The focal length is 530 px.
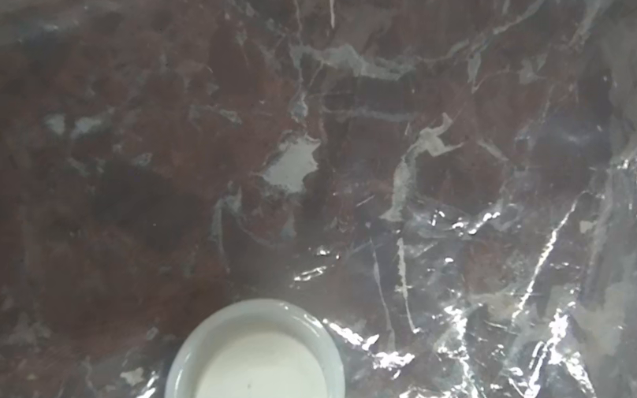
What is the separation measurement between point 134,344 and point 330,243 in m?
0.068

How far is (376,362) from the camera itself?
18.0 cm

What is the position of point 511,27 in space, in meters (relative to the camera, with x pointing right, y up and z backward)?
(0.071, 0.059, -0.196)

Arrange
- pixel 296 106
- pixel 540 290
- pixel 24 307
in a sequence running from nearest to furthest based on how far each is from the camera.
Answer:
pixel 24 307 → pixel 296 106 → pixel 540 290

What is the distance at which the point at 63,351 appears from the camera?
0.153m

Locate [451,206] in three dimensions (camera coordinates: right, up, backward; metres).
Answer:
(0.047, -0.002, -0.189)

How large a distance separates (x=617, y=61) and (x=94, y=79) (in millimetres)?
192

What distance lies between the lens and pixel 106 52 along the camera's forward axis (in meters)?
0.158

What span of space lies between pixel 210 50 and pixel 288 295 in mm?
77

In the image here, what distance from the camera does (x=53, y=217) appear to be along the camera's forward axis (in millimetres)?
153

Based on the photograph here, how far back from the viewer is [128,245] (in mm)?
159

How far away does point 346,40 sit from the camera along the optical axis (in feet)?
0.587

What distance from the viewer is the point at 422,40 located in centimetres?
18.7

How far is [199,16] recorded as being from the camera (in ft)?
0.544

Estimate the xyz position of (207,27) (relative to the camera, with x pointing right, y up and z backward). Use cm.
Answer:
(-3.5, 5.0, -16.7)

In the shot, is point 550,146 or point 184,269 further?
point 550,146

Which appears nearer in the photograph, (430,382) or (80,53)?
(80,53)

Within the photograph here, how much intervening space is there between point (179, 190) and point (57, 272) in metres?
0.041

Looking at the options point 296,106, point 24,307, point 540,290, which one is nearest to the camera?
point 24,307

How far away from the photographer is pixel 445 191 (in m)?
0.188

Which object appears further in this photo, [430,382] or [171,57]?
[430,382]

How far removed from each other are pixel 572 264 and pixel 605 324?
2.7cm

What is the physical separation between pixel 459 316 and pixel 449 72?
0.267 ft
